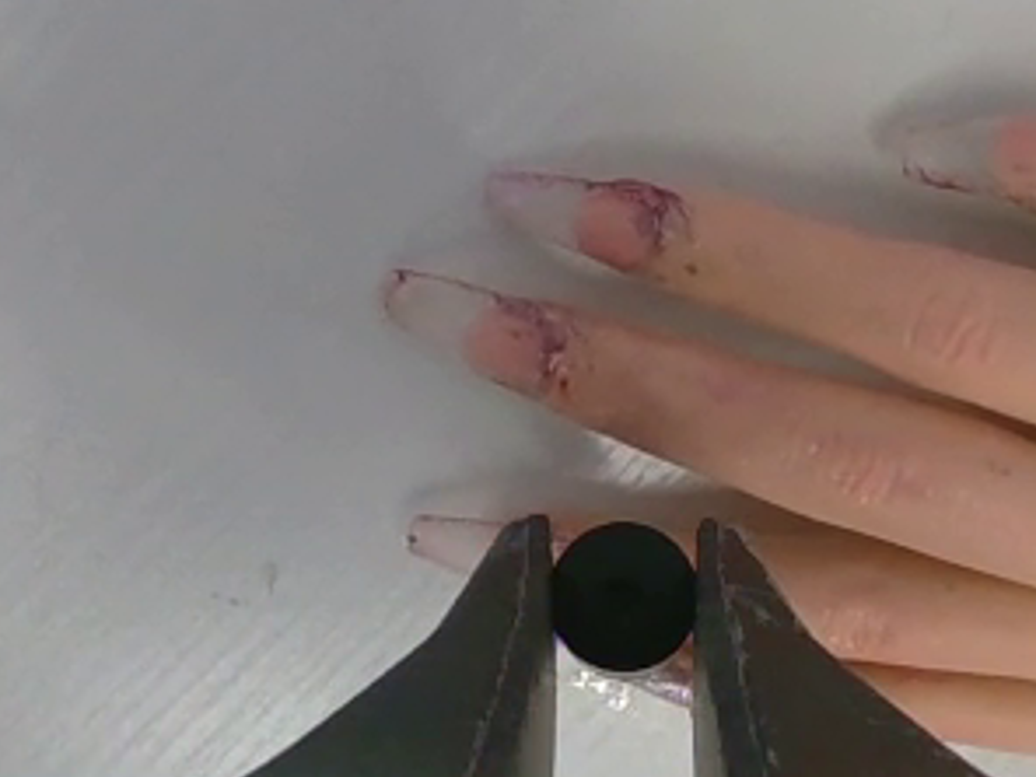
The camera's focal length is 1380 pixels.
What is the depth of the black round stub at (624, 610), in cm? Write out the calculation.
Actual size ~ 1.5 cm
Edge pixels: (624, 523), (624, 673)
Size in pixels = 673 - 523 = 150 px
Distance from the camera = focal length * actual size / size in pixels = 1380 * 1.5 / 150 = 13.8 cm
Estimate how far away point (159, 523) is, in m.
0.17
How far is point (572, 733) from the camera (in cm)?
19.2
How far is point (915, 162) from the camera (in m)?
0.18
